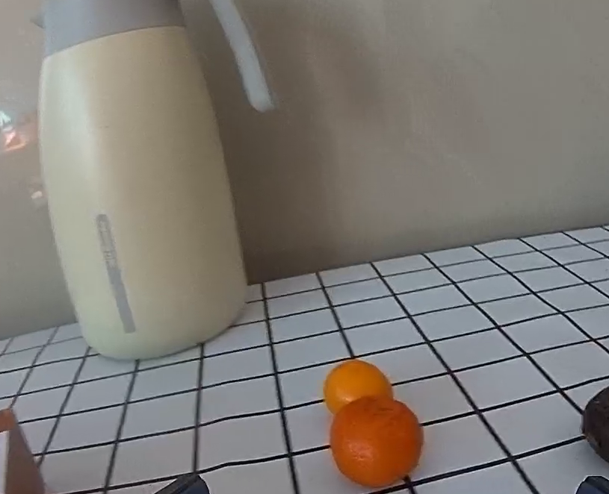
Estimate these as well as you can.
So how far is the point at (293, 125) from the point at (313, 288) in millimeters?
Approximately 146 mm.

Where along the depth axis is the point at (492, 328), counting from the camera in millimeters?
Looks like 341 mm.

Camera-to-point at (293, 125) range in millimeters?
The point at (293, 125) sits about 487 mm away.

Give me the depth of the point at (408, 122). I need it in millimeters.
496 mm or so.

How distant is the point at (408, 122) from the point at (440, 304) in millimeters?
Approximately 190 mm.

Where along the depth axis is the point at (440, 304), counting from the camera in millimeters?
Around 387 mm.

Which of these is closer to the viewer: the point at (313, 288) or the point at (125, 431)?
The point at (125, 431) is closest.

